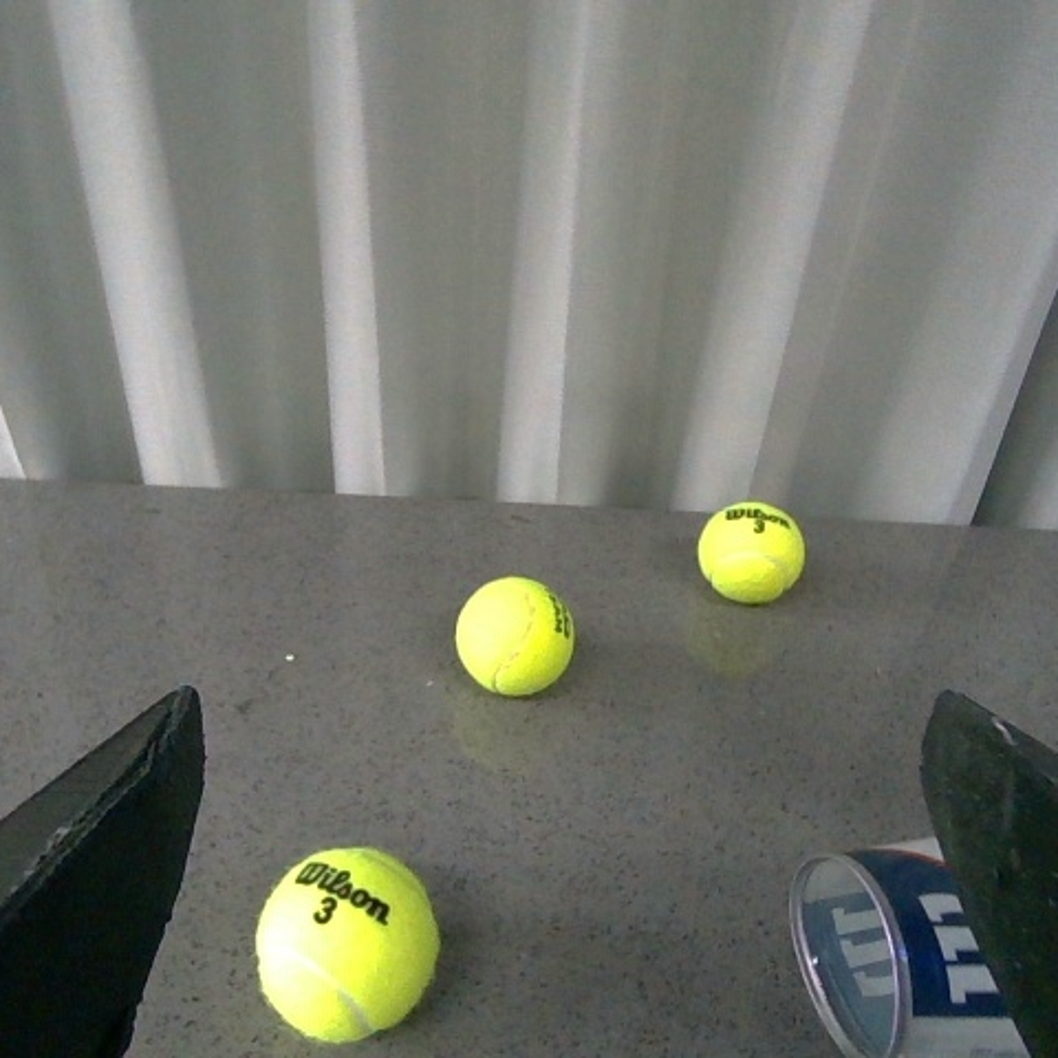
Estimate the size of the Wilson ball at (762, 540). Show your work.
Actual span ≈ 6.9 cm
Edges: (715, 587), (789, 514)
Apparent span = √((789 − 715)² + (587 − 514)²) = 104 px
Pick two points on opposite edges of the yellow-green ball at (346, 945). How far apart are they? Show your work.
Actual span ≈ 6.7 cm
Edges: (256, 945), (437, 945)
Apparent span = 437 − 256 = 181 px
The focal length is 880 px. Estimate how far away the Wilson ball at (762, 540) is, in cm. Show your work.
Depth = focal length × actual span ÷ apparent span = 880 × 6.9 ÷ 104 = 58.4 cm
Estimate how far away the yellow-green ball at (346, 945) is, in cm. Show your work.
Depth = focal length × actual span ÷ apparent span = 880 × 6.7 ÷ 181 = 32.6 cm
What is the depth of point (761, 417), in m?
0.67
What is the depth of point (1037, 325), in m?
0.62
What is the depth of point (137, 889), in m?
0.08
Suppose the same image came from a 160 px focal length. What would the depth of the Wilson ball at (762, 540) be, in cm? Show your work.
Depth = focal length × actual span ÷ apparent span = 160 × 6.9 ÷ 104 = 10.6 cm
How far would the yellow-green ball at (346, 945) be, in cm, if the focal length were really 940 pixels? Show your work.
Depth = focal length × actual span ÷ apparent span = 940 × 6.7 ÷ 181 = 34.8 cm
